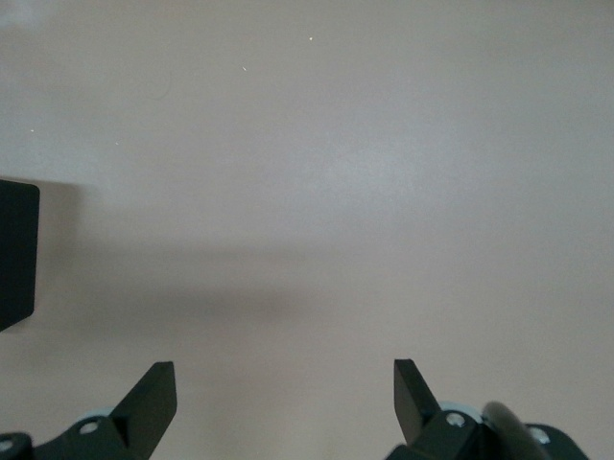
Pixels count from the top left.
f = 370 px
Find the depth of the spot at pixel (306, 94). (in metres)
0.595 m
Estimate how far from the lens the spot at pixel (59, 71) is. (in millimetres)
599 mm
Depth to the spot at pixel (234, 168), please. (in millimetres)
604 mm
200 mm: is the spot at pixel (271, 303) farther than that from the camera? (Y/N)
Y
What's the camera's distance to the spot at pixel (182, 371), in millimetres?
626 mm
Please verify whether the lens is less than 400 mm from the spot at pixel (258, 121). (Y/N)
N
